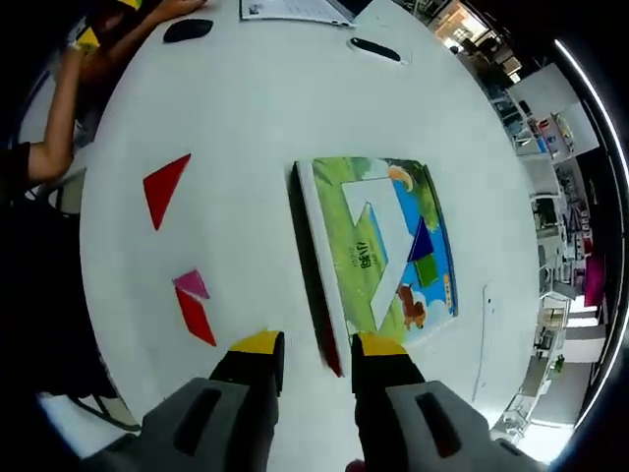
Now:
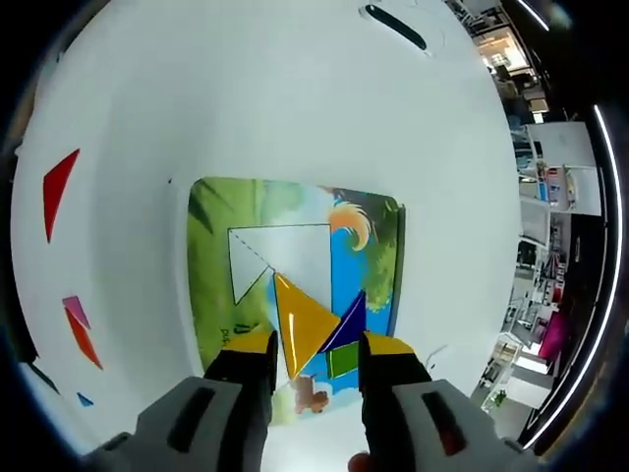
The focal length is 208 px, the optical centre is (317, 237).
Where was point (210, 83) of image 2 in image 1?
[289, 110]
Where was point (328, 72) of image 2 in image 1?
[352, 96]
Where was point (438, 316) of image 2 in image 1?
[477, 250]
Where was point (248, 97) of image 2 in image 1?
[317, 118]
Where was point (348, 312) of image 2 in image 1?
[417, 232]
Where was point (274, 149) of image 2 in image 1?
[344, 145]
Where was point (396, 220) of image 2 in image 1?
[424, 174]
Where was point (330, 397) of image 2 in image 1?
[425, 309]
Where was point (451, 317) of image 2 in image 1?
[488, 253]
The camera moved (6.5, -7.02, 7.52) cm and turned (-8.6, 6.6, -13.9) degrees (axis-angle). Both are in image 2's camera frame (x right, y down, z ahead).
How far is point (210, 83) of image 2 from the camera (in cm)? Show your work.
Same point in image 1: (289, 110)
Lens distortion: too large to triangulate
Depth ≈ 10.8 cm
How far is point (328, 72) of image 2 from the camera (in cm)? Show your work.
Same point in image 1: (352, 96)
Lens distortion: too large to triangulate
Depth ≈ 14.5 cm
